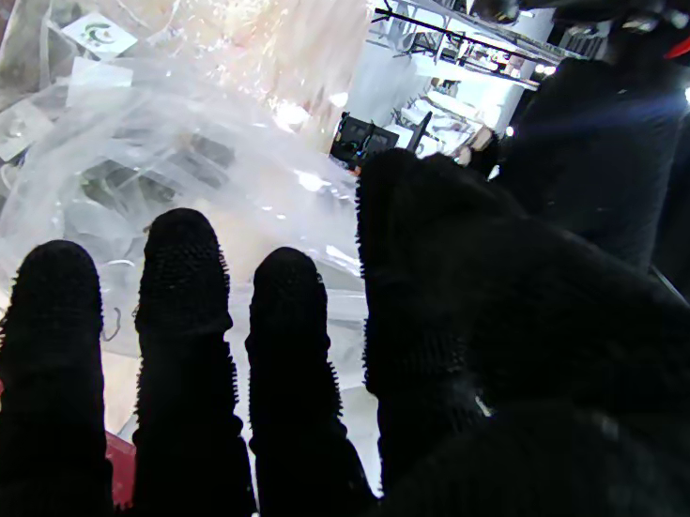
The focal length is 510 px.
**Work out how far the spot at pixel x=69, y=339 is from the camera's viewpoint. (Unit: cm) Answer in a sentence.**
The spot at pixel x=69, y=339 has a depth from the camera of 9.5 cm.

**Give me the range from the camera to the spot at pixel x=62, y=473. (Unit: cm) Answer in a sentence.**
The spot at pixel x=62, y=473 is at a depth of 8.2 cm.

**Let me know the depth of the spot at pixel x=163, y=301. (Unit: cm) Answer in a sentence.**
The spot at pixel x=163, y=301 has a depth from the camera of 10.1 cm.

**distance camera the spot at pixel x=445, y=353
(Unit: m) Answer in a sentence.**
From the viewpoint of this photo, the spot at pixel x=445, y=353 is 0.102 m away.

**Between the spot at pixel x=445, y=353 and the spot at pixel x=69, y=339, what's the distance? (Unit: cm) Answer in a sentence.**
Going straight from the spot at pixel x=445, y=353 to the spot at pixel x=69, y=339 covers 7.3 cm.

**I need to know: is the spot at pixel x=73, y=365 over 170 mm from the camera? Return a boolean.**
False

